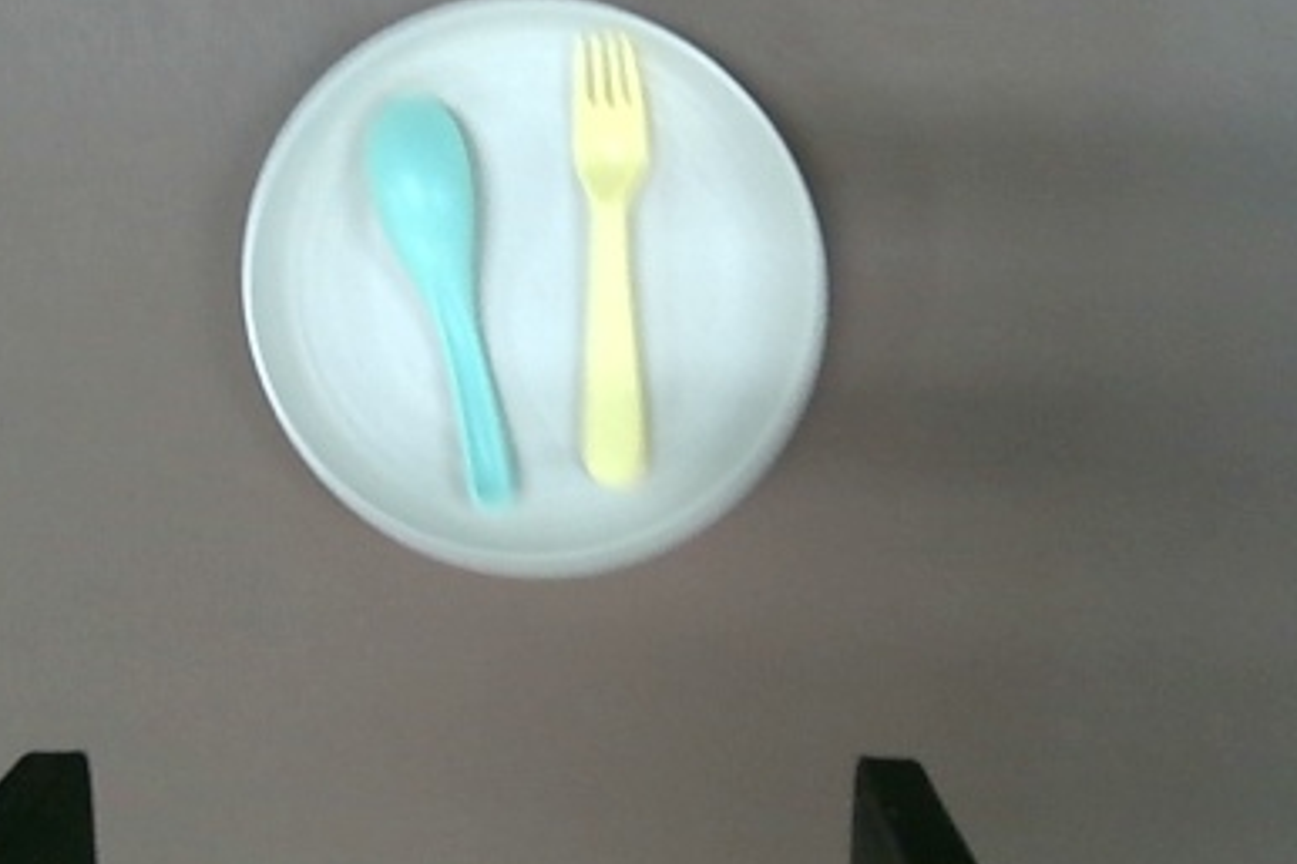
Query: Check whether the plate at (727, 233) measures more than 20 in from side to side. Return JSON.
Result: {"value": false}
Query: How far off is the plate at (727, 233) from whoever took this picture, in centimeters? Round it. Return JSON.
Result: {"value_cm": 45}
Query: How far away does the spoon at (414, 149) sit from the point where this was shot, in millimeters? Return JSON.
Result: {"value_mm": 441}
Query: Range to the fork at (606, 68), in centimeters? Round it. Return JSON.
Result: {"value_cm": 44}
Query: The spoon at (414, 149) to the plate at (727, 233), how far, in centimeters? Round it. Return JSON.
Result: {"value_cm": 11}
